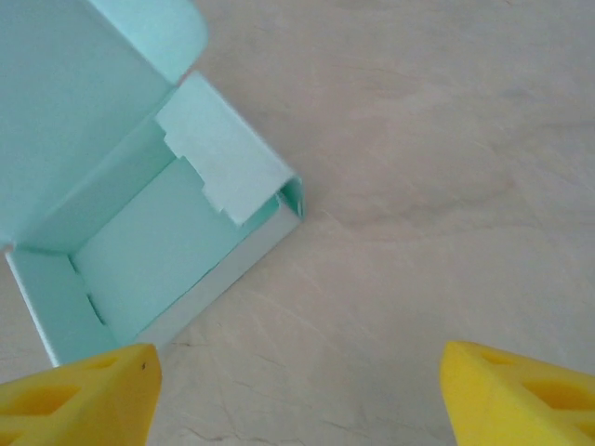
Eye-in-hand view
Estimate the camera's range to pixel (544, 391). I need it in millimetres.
71 millimetres.
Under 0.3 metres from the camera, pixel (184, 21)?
Yes.
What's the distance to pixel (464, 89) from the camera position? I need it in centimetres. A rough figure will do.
21 centimetres.
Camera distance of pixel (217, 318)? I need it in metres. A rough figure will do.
0.22 metres.
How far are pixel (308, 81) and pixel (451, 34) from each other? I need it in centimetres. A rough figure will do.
9 centimetres.
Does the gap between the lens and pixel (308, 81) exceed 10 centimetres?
Yes.
